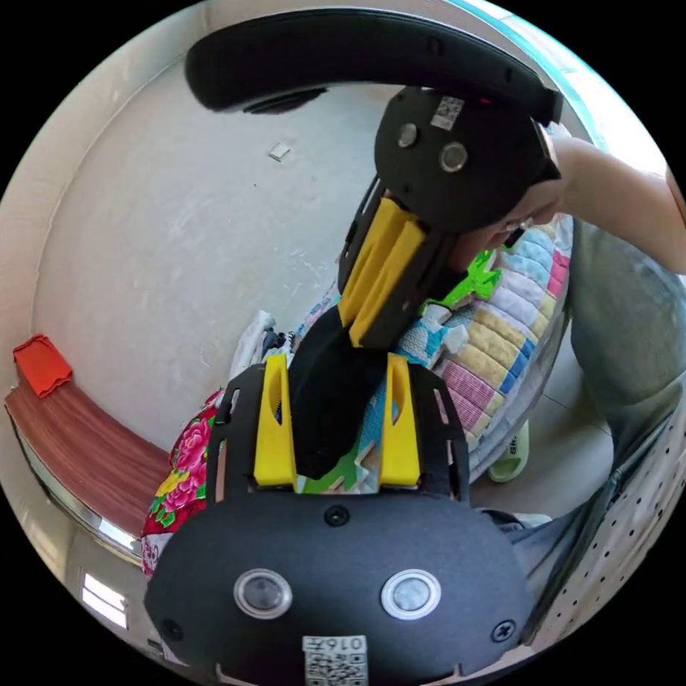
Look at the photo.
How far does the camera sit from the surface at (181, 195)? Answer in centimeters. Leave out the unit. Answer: 93.6
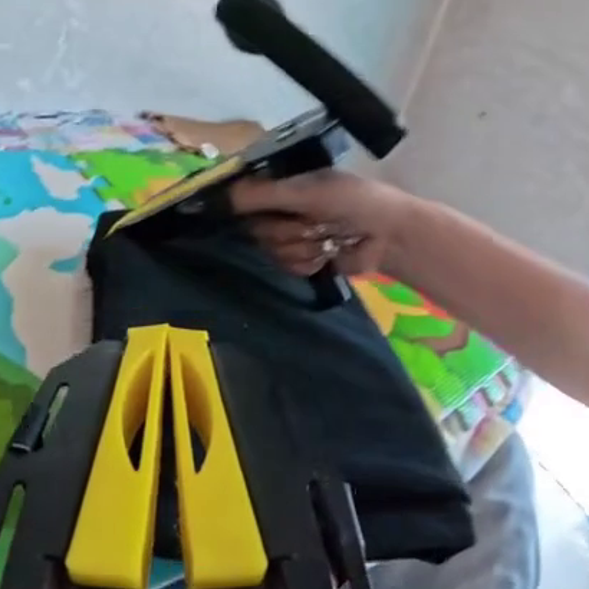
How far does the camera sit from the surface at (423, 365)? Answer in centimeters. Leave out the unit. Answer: 54.8
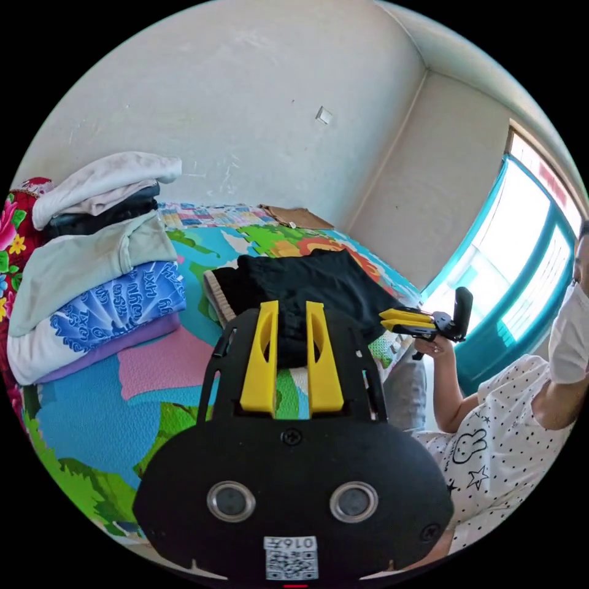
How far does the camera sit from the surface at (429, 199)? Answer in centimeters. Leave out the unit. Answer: 142.8
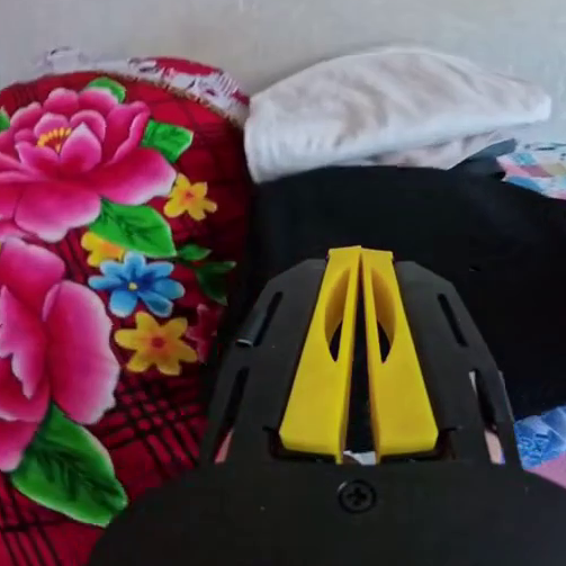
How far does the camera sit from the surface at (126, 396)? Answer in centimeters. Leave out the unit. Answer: 20.9
